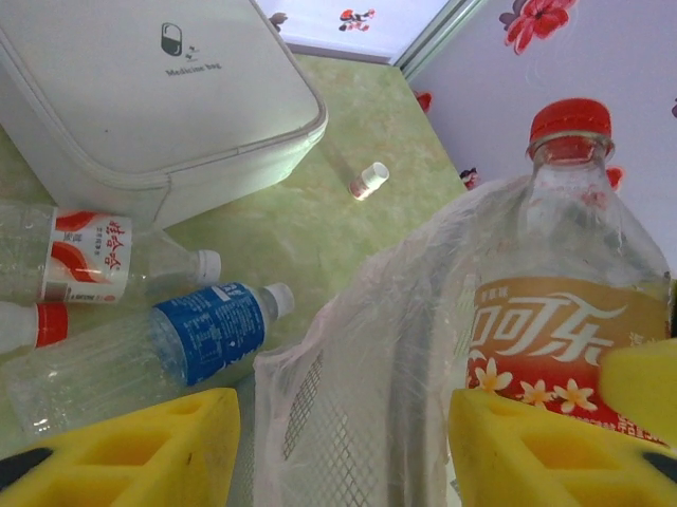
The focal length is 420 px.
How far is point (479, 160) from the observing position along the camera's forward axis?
0.746m

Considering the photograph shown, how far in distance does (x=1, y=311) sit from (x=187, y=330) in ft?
0.372

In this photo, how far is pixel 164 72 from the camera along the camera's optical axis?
339 mm

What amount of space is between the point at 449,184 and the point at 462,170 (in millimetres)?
106

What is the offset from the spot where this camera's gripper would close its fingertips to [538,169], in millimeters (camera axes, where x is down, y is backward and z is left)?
(-64, -76, -82)

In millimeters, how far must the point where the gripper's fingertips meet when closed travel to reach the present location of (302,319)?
331

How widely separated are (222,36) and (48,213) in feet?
0.760

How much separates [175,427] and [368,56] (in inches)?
29.64

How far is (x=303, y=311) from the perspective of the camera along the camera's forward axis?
426 millimetres

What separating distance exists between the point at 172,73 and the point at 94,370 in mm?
241

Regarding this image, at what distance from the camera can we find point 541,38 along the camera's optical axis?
63.2 cm

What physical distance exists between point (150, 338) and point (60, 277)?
7.2 cm

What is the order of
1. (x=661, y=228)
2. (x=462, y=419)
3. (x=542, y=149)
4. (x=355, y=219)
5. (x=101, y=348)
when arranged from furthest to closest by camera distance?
(x=661, y=228) → (x=355, y=219) → (x=101, y=348) → (x=542, y=149) → (x=462, y=419)

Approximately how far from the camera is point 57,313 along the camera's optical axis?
0.926 feet

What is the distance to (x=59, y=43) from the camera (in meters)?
0.296

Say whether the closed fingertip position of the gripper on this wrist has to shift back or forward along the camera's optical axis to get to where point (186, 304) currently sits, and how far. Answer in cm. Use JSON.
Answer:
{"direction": "forward", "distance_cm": 21.3}

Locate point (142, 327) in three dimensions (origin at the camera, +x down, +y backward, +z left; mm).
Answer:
(58, -320, 152)

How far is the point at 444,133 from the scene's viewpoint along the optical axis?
0.783 meters

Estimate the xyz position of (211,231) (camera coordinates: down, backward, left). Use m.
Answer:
(-0.021, -0.405, 0.124)

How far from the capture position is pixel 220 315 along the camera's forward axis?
310 mm

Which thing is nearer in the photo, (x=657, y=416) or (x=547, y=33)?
(x=657, y=416)

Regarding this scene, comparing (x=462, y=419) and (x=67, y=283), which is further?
(x=67, y=283)

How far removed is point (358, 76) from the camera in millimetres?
671

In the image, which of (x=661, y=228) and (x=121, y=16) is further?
(x=661, y=228)

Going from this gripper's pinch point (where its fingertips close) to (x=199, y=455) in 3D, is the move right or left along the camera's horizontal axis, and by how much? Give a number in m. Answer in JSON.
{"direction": "left", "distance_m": 0.025}

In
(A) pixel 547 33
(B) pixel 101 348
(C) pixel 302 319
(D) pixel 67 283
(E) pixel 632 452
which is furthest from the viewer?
(A) pixel 547 33

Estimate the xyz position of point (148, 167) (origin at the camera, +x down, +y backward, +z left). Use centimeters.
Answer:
(-6.2, -29.6, 13.6)
